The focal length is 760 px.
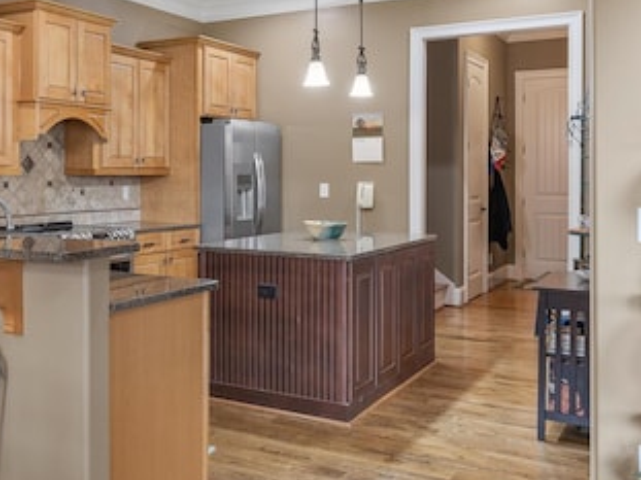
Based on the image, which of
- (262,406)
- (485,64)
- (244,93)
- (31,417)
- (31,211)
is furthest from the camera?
(485,64)

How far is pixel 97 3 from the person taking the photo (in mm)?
5700

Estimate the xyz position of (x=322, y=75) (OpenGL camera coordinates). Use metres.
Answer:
(0.01, 0.95, -4.38)

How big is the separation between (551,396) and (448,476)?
0.80 meters

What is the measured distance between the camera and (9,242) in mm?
2213

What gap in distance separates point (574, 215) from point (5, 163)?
417 cm

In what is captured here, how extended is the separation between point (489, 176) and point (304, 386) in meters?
5.40

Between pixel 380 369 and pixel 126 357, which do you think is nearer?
pixel 126 357

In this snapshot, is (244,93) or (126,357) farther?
(244,93)

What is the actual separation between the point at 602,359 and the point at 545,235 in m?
7.21

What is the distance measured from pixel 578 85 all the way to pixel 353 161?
1808mm

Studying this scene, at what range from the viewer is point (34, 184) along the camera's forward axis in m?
5.23

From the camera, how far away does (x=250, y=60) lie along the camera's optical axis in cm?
668

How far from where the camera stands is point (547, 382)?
3.90m

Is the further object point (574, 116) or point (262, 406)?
point (574, 116)

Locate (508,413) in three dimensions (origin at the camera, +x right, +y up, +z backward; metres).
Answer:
(0.98, -0.91, -4.32)

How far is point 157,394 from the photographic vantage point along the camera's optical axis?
2.62 metres

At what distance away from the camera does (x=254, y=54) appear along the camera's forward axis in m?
6.68

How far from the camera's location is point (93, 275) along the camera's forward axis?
2.21 meters

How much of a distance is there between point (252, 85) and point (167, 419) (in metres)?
4.53

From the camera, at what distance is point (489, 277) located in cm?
890

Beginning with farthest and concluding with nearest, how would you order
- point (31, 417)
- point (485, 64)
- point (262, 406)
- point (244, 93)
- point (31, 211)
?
point (485, 64) → point (244, 93) → point (31, 211) → point (262, 406) → point (31, 417)

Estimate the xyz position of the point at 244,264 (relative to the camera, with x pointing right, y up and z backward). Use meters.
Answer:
(-0.42, -0.13, -4.12)
